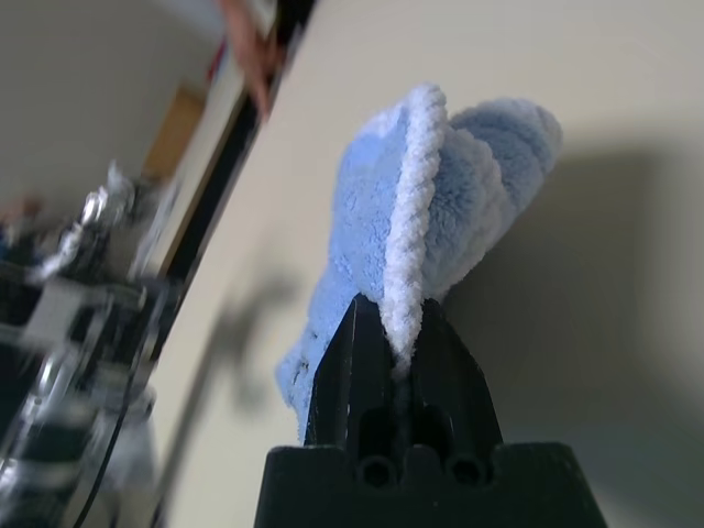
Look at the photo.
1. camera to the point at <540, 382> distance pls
155 mm.
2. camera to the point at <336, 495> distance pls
61 mm.
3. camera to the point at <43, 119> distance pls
1654 mm.
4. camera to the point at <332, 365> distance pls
96 mm.
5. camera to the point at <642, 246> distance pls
144 mm.
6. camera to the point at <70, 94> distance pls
1680 mm.
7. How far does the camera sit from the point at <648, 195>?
149 mm.
